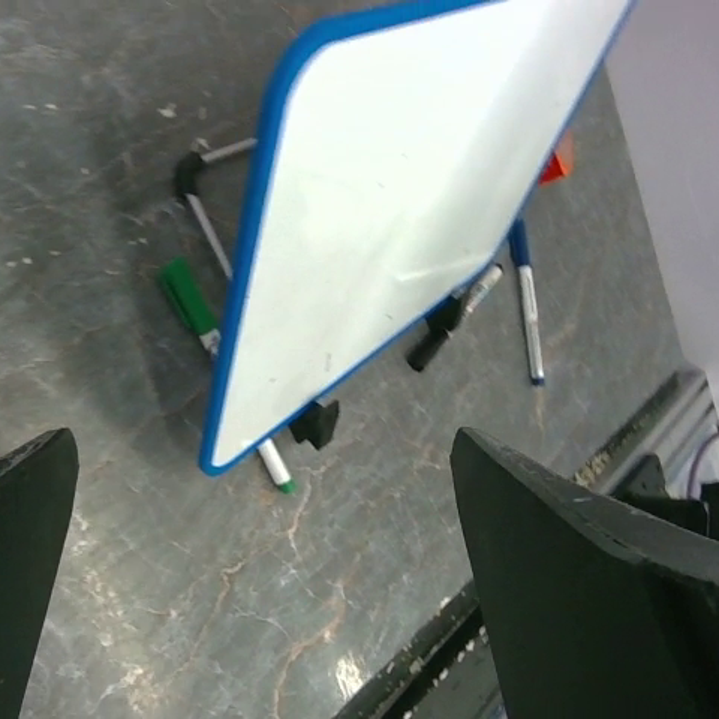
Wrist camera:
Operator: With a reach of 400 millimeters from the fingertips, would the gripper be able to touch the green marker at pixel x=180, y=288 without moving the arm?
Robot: yes
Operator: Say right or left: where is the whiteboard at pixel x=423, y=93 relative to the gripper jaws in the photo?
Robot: right
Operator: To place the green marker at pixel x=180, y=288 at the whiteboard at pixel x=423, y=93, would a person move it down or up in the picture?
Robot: up
